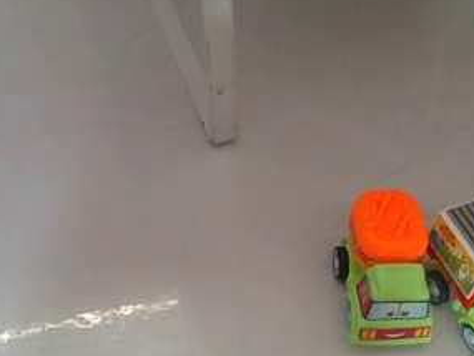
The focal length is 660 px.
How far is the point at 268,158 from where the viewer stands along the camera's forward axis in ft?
0.978

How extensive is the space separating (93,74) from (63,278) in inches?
4.72

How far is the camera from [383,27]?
35.7 centimetres

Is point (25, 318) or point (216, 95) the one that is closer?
point (25, 318)

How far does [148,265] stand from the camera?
10.35 inches

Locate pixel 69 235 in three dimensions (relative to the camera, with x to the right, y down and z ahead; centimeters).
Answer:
(-7.1, 2.4, 27.2)

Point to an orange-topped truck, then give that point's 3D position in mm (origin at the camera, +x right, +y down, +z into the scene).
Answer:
(391, 266), at (53, 30, 228)

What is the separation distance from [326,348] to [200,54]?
171 millimetres

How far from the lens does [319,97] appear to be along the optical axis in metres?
0.323

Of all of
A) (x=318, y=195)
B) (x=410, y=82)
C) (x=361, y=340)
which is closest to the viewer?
(x=361, y=340)

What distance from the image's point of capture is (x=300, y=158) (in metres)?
0.298

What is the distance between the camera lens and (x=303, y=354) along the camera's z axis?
0.786ft

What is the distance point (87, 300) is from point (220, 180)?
0.079 m

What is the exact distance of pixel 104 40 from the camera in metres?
0.351

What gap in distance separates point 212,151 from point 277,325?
3.55 inches

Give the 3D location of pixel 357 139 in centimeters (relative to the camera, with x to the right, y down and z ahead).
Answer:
(5.5, -1.8, 30.6)

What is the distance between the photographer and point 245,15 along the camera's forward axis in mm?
365

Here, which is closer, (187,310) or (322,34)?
(187,310)
